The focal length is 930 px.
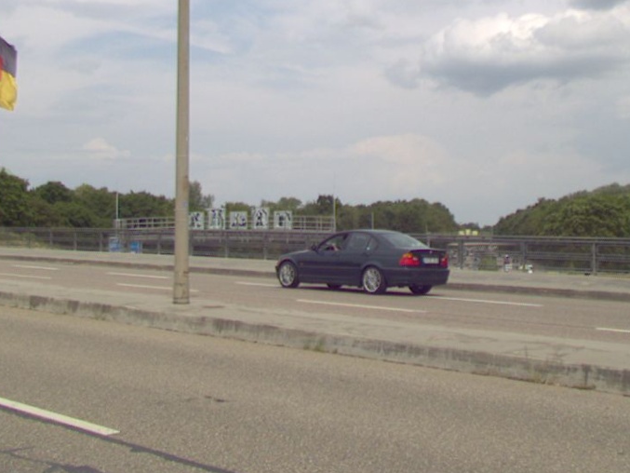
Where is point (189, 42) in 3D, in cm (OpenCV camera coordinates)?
(-171, -258, 1257)

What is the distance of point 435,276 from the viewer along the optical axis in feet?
60.9

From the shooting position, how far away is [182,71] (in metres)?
12.5

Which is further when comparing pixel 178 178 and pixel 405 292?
pixel 405 292

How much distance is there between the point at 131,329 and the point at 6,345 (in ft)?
5.77

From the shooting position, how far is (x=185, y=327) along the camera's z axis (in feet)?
37.3

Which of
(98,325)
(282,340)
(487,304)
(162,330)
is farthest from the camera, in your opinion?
(487,304)

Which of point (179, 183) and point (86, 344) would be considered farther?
point (179, 183)

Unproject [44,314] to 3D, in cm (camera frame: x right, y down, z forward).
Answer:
(-396, 109, 1367)

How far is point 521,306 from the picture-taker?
18.4 meters

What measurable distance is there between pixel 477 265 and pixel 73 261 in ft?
77.1

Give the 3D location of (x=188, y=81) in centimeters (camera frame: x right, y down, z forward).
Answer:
(-172, -205, 1255)

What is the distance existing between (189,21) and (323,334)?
5082 millimetres

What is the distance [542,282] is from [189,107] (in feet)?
47.7

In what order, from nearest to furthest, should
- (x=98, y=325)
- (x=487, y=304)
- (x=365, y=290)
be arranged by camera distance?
(x=98, y=325) < (x=487, y=304) < (x=365, y=290)

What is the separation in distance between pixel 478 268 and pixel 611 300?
11.6 feet

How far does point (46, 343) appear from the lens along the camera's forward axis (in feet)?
36.2

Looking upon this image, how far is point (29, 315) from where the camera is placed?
13.8 m

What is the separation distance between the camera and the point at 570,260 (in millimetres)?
26061

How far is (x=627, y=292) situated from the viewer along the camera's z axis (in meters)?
20.8

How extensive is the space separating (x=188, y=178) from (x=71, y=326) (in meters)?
2.47

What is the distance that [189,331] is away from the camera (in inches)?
444

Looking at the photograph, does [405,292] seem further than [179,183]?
Yes
